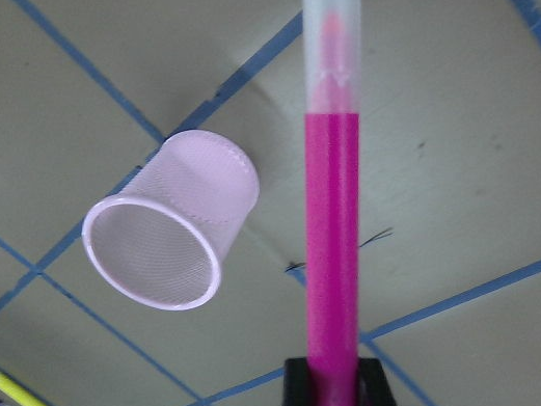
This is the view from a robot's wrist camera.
Let me know the depth of the surface at (313, 404).
Options: 31.4 centimetres | 6.5 centimetres | 3.0 centimetres | 14.3 centimetres
=> 14.3 centimetres
Q: distance between the surface at (260, 100) and the surface at (368, 7)?
Options: 19.5 centimetres | 41.0 centimetres | 9.3 centimetres
=> 9.3 centimetres
Nearer to camera: the surface at (368, 7), or the surface at (76, 93)?
Options: the surface at (368, 7) | the surface at (76, 93)
=> the surface at (368, 7)
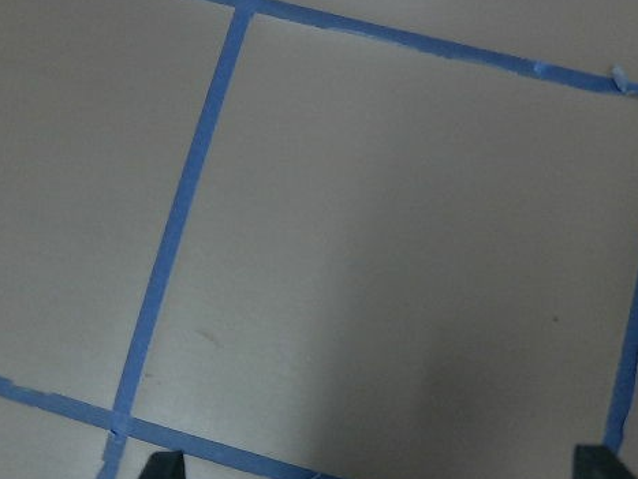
Let me know the depth of the surface at (373, 145).
Options: 34.5 centimetres | 55.9 centimetres
=> 34.5 centimetres
Q: distance between the surface at (604, 22) and the surface at (573, 255)?
Options: 13.0 centimetres | 26.4 centimetres
=> 13.0 centimetres
